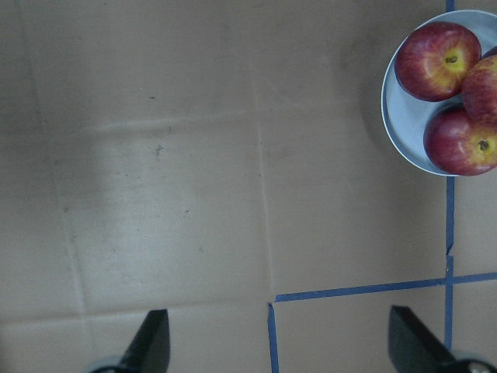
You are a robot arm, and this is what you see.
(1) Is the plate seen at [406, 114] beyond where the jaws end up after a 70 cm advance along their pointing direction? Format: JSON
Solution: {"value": false}
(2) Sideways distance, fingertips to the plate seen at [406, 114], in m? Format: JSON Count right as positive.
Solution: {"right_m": 0.171}
